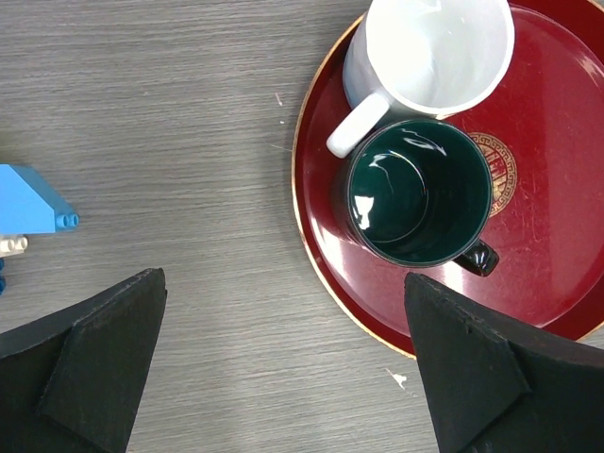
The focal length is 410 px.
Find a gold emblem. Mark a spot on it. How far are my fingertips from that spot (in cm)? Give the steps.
Where the fingertips would meet: at (283, 278), depth ≈ 14.9 cm
Gold emblem: at (497, 155), depth ≈ 32.8 cm
Ahead = object depth - fingertip depth = 32.8 - 14.9 = 17.9 cm
Right of the fingertips ≈ 17.0 cm
Down from the fingertips ≈ -7.8 cm
Straight-line distance = √(ahead² + right² + down²) = √(17.9² + 17.0² + (-7.8)²) = 25.9 cm
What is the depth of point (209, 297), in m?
0.321
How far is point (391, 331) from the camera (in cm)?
32.2
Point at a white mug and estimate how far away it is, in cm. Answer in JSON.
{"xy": [430, 47], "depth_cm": 30.5}
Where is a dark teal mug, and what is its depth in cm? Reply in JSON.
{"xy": [414, 189], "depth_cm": 31.5}
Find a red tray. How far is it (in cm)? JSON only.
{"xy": [572, 120], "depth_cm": 33.3}
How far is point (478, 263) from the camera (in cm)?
25.9
